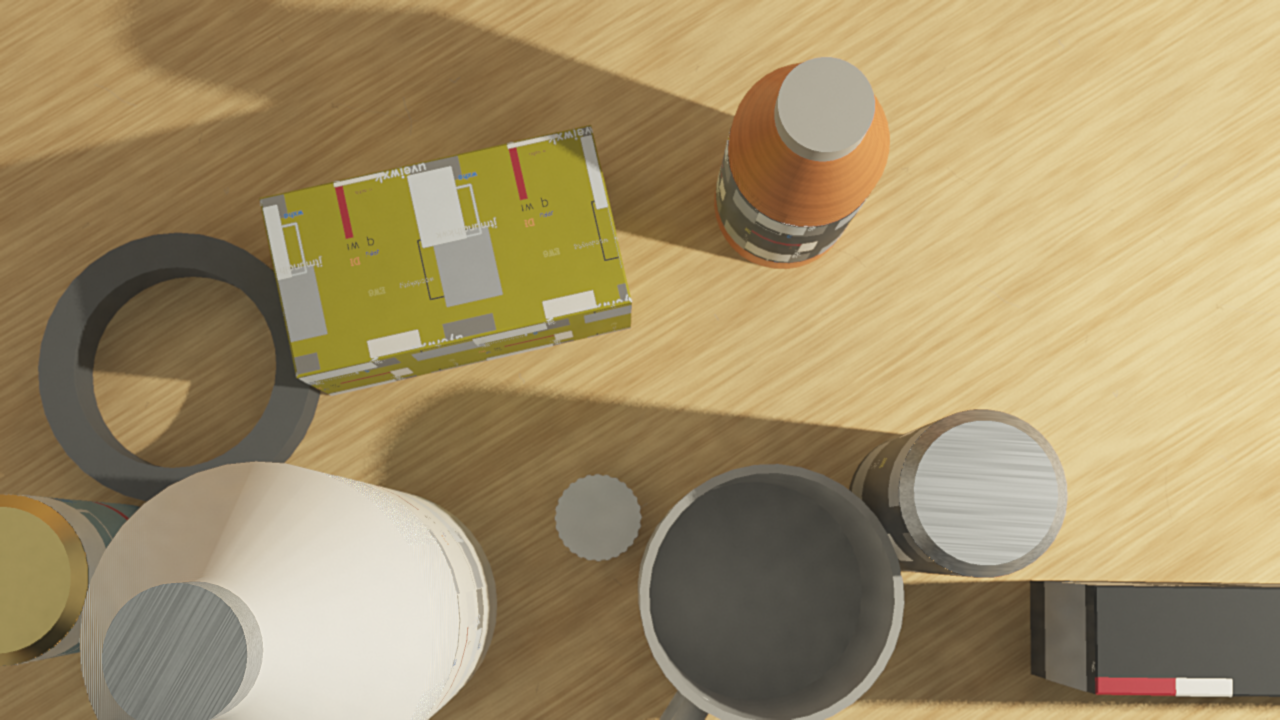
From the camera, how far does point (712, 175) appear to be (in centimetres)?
68.6

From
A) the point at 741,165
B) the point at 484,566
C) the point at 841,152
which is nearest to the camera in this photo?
the point at 841,152

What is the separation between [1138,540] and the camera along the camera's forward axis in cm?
67.2

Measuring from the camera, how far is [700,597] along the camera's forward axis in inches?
26.14

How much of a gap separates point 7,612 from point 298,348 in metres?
0.131

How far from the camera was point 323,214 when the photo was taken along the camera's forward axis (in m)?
0.607

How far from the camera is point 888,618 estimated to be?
1.945 feet

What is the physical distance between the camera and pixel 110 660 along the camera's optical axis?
35.7 centimetres

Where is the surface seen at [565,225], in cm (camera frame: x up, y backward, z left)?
(4.7, -60.7, 2.6)

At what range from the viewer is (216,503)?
1.375ft

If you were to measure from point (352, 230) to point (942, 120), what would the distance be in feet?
0.792

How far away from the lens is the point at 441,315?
23.76 inches

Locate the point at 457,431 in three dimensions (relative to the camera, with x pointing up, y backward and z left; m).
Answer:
(-0.028, -0.674, 0.071)

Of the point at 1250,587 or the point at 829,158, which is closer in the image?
the point at 829,158

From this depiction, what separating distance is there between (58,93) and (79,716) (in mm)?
244

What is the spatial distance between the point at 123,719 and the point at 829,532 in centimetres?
32.3

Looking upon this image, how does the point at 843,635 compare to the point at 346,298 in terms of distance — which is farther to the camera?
the point at 843,635
